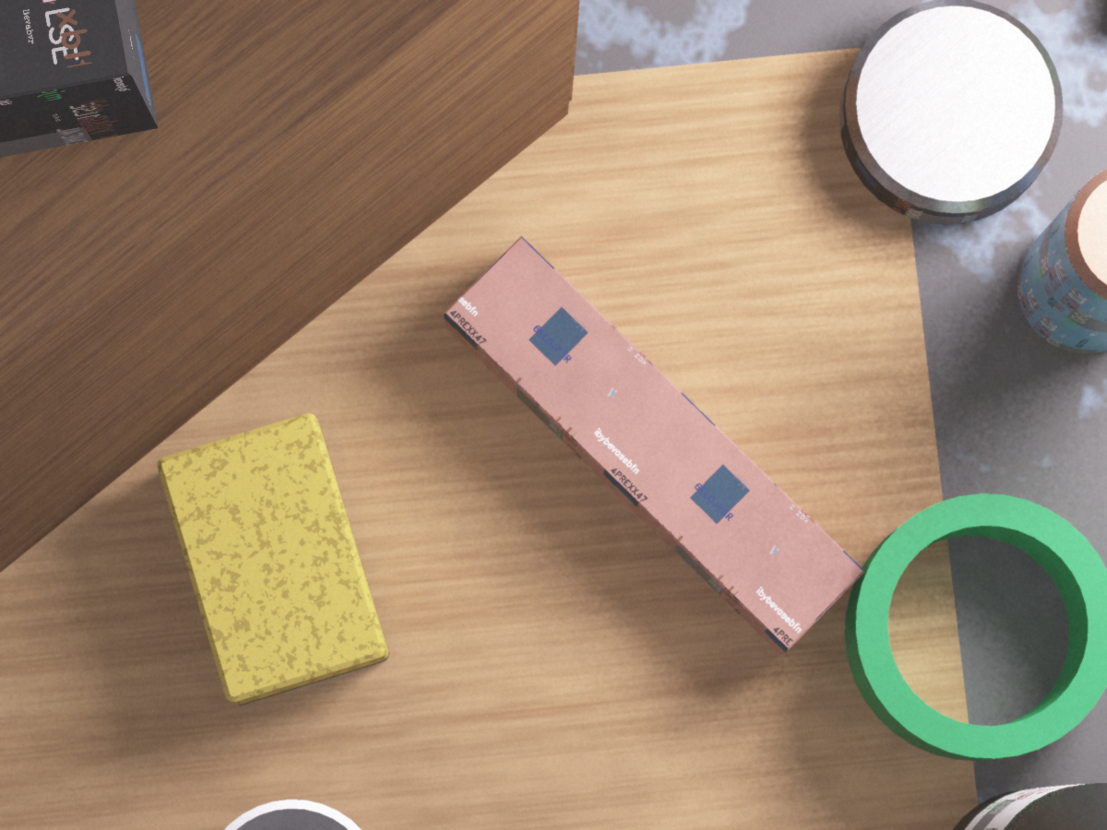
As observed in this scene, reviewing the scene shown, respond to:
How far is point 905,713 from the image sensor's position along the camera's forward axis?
4.512 feet

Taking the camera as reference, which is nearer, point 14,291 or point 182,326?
point 14,291

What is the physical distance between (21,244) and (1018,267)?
485mm

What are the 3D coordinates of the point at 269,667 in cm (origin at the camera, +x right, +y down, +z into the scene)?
(-10.8, 9.6, 138.4)

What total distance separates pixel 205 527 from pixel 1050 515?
1.054ft

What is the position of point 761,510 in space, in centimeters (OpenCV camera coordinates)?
(7.9, 3.6, 139.3)

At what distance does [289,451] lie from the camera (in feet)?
4.571

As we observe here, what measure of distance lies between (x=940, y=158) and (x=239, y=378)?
28.7cm

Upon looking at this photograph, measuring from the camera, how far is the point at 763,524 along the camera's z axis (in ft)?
4.568

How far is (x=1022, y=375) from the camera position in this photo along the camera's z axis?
1.439 m

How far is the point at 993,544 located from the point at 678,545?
130 millimetres

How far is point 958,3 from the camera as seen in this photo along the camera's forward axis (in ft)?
4.665

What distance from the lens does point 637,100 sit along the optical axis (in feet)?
4.757

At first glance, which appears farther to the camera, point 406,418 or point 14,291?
point 406,418

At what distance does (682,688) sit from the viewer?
1423mm

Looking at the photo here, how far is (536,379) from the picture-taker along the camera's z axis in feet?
4.586

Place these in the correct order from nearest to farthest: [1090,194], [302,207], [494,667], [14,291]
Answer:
[14,291]
[302,207]
[1090,194]
[494,667]

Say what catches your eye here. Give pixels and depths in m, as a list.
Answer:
- can [950,112]: 1.415 m
- sponge [272,559]: 1.388 m
